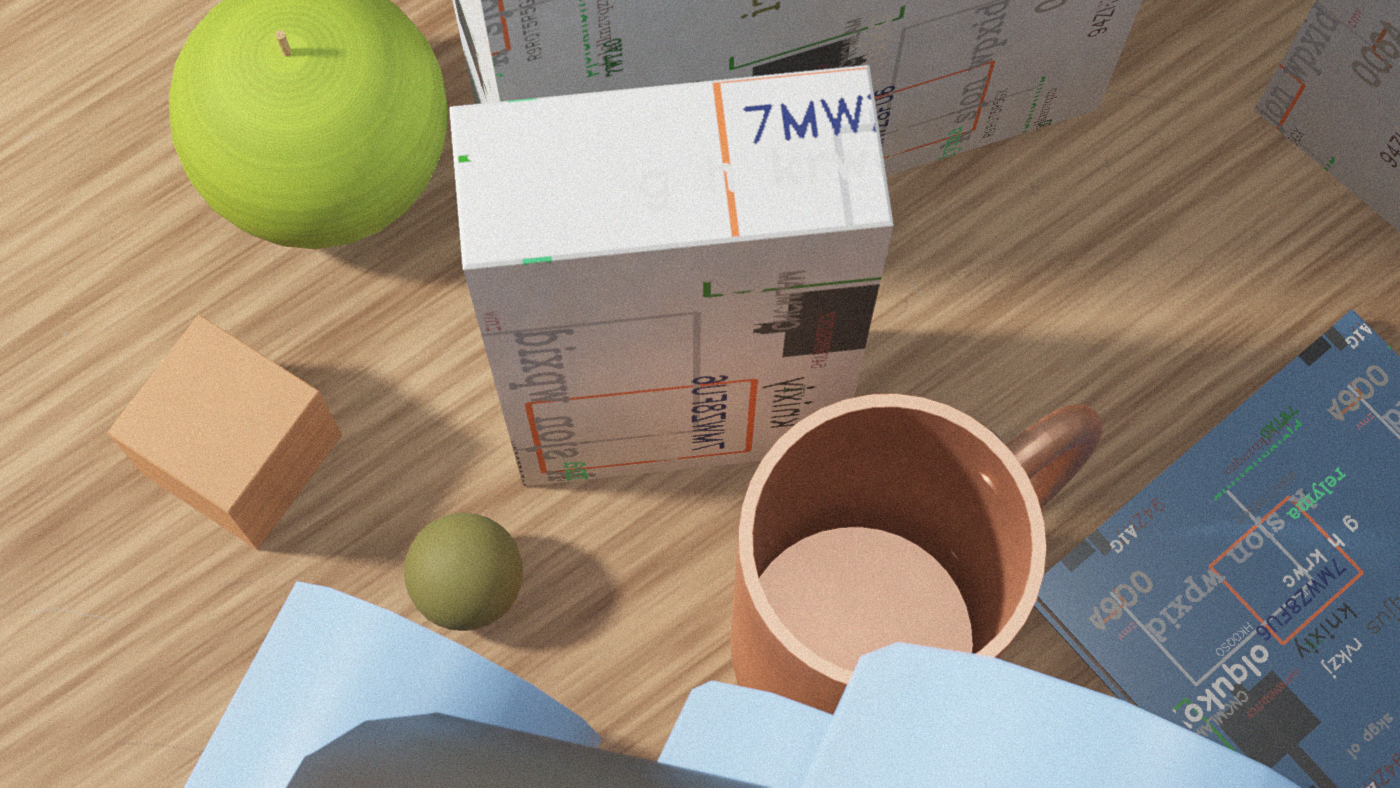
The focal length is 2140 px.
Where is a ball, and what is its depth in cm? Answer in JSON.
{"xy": [463, 571], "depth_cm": 56.3}
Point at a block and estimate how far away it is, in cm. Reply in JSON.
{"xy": [227, 431], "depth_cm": 56.6}
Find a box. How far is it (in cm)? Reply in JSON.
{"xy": [672, 265], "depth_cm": 45.6}
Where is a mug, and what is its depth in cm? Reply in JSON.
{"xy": [892, 538], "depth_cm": 59.4}
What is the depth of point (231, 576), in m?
0.595
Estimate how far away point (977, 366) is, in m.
0.615
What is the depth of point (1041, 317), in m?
0.619
